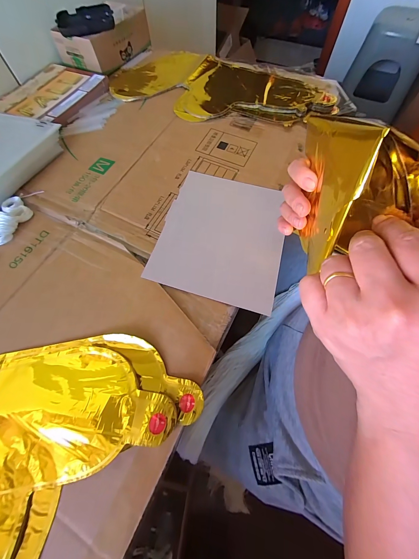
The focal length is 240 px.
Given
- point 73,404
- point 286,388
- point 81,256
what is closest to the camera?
point 73,404

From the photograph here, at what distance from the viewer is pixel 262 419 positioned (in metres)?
0.39

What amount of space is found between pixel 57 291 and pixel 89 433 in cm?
16.1

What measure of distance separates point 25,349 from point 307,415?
0.34 meters

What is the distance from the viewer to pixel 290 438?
14.04 inches

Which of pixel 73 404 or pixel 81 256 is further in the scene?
pixel 81 256

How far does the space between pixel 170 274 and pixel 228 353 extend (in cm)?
23.9

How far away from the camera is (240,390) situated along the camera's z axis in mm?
437

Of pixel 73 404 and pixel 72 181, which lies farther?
pixel 72 181

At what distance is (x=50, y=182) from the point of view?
1.200ft

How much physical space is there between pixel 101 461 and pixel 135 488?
3.8 centimetres

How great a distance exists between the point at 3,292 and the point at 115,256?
144 millimetres

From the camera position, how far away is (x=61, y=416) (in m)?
0.25

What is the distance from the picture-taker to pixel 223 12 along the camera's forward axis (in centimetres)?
133.7

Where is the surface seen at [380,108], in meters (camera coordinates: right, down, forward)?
(1.053, -1.068, 1.416)

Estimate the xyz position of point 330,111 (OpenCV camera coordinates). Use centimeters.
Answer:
(23.0, -32.4, 43.3)

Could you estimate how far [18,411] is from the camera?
251 mm

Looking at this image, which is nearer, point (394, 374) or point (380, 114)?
point (394, 374)

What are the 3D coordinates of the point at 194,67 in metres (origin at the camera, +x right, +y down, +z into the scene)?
(-0.038, -0.505, 0.512)

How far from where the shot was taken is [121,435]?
238 millimetres

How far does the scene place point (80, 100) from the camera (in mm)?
435

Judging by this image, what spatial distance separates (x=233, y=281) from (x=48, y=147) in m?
0.39

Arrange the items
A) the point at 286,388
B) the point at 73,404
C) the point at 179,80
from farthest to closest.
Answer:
1. the point at 179,80
2. the point at 286,388
3. the point at 73,404
